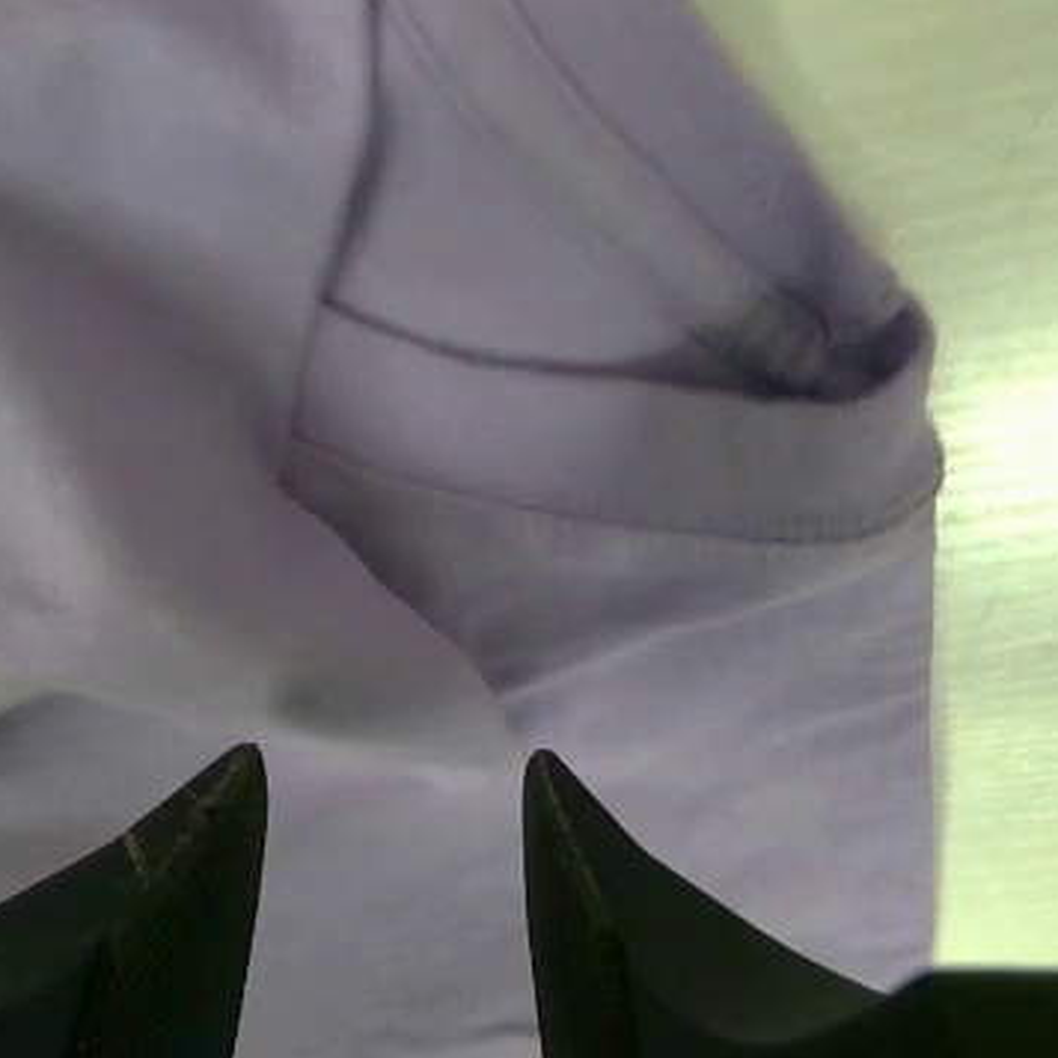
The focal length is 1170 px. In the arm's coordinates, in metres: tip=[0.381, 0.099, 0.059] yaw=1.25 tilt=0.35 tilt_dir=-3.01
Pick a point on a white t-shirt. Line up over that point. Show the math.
White t-shirt: at (49, 358)
Spot straight below the gripper: (437, 626)
Gap right in the picture ≈ -0.045 m
Gap up in the picture ≈ 0.046 m
Picture right, in the arm's axes = (cos(yaw), sin(yaw)) = (cos(1.25), sin(1.25)) = (0.315, 0.949)
Picture up, in the arm's axes = (-sin(yaw), cos(yaw)) = (-0.949, 0.315)
Move = gap right × picture right + gap up × picture up = -0.045 × (0.315, 0.949) + 0.046 × (-0.949, 0.315) = (-0.058, -0.028) m
Goal = tip + move = (0.381, 0.099) + (-0.058, -0.028) = (0.323, 0.071) m
Distance to move = √((-0.058)² + (-0.028)²) = 0.064 m
Already lined up (within 0.02 m)? 0.064 ≥ 0.02, so no
